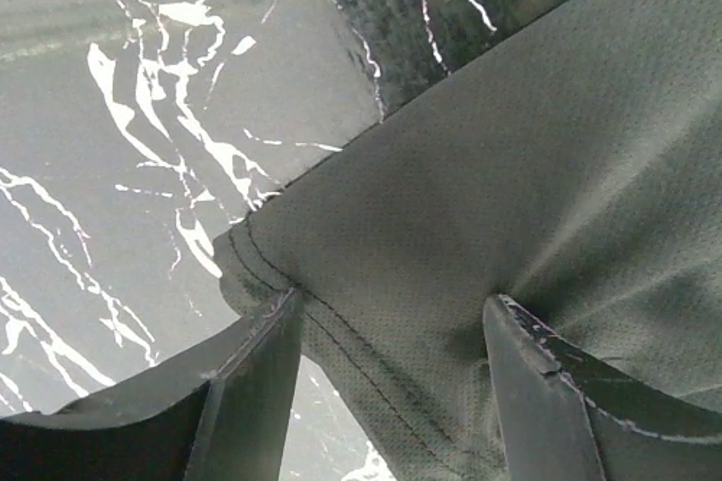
Question: Tell me the gap between the fingertips and the black cloth at (640, 169).
Answer: 0.069 meters.

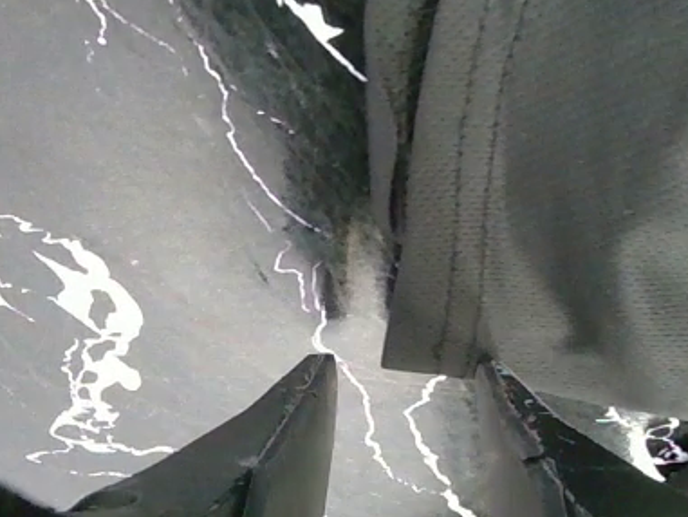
Question: Tell me the gap between the fingertips and the black cloth at (678, 76).
Answer: 0.078 meters.

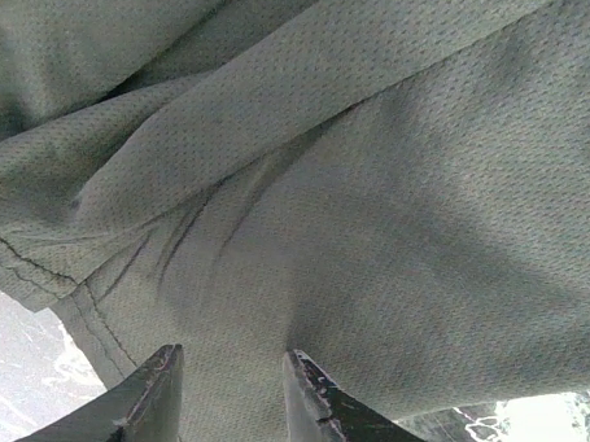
Question: Tell me the gap between the fingertips and the cloth at (385, 178).
Answer: 0.068 meters.

